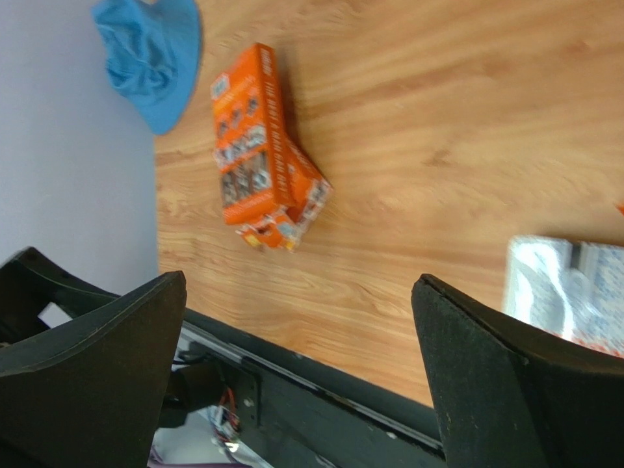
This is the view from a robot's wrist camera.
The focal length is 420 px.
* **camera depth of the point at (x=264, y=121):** 41.8 cm
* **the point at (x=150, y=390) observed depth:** 11.6 cm
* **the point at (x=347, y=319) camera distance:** 41.6 cm
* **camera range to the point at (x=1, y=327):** 31.3 cm
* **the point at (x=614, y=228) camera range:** 24.7 cm
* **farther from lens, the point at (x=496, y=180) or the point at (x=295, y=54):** the point at (x=295, y=54)
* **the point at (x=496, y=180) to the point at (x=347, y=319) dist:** 19.5 cm
